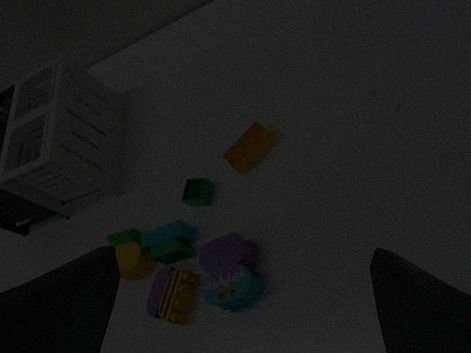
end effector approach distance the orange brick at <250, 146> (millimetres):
329
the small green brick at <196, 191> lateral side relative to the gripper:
left
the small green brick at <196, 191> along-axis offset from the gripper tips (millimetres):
300
